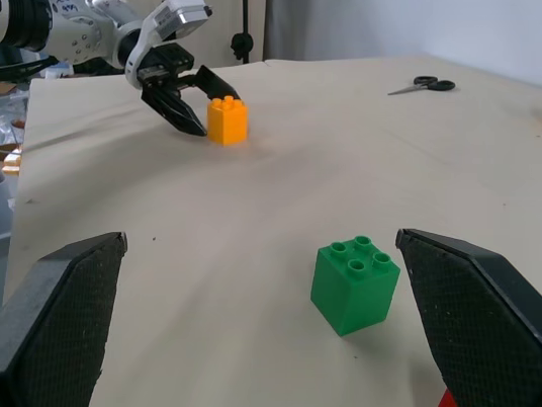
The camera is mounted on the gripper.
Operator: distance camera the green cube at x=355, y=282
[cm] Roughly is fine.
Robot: ~20 centimetres
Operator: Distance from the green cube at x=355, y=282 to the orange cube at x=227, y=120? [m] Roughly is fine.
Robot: ~0.26 metres
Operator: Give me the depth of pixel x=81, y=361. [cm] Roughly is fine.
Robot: ~7 centimetres
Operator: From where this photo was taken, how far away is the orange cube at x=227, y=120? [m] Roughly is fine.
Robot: ~0.42 metres
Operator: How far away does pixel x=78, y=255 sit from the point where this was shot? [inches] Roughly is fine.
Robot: ~3 inches
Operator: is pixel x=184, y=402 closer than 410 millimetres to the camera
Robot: Yes
